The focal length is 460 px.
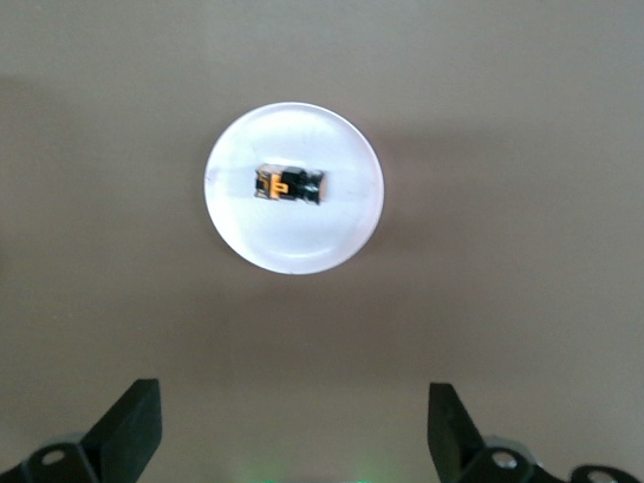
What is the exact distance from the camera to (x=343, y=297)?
542 mm

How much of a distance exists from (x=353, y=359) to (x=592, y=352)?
29.5cm

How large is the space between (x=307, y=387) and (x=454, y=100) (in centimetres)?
38.7

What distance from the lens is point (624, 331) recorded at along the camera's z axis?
21.61 inches

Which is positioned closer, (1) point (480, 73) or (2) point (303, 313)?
(1) point (480, 73)

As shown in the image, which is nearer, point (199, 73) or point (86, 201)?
point (199, 73)

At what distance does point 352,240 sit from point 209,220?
0.161 meters

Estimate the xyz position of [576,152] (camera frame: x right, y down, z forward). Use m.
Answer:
(0.268, -0.093, 0.472)

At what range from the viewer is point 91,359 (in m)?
0.585

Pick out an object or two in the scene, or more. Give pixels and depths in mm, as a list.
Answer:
- small pink plate [338, 237]: 508 mm
- orange switch [290, 184]: 453 mm

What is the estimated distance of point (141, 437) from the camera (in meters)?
0.137

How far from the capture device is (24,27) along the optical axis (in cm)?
44.2

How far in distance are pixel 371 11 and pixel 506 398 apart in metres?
0.491

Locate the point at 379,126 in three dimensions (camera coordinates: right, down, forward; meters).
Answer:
(0.060, -0.119, 0.468)

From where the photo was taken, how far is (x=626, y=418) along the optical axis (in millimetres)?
596

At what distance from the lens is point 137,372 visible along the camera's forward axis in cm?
59.1

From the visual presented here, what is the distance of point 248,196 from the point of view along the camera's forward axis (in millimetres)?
495

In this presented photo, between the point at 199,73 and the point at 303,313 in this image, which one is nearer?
the point at 199,73
